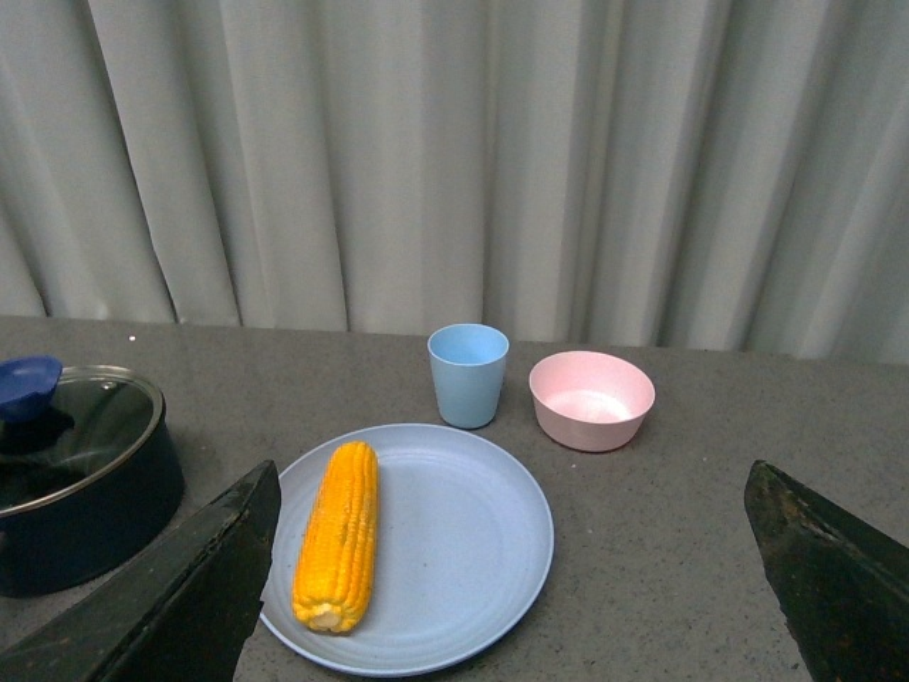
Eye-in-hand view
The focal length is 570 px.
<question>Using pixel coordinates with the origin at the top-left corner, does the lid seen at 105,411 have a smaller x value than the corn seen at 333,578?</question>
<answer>Yes.</answer>
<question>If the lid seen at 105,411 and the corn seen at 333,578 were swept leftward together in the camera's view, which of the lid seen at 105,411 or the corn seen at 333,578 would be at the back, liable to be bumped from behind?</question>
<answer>The corn.</answer>
